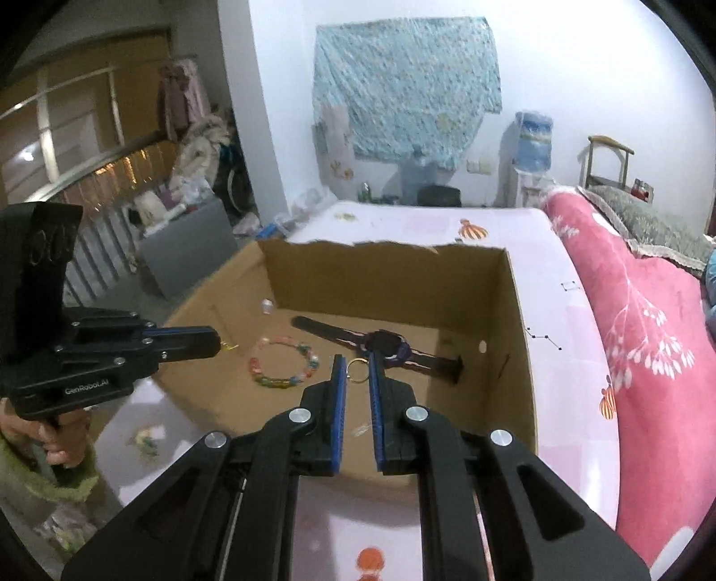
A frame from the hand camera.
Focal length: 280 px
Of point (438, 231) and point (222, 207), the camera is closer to point (438, 231).
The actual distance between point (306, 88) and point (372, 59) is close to 52 centimetres.
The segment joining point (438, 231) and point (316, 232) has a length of 26 centimetres.
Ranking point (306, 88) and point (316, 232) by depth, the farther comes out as point (306, 88).
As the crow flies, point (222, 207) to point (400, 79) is 141 centimetres.
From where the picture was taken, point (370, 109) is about 160 centimetres away.
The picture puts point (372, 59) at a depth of 134 centimetres.
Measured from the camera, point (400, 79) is 139 centimetres away.
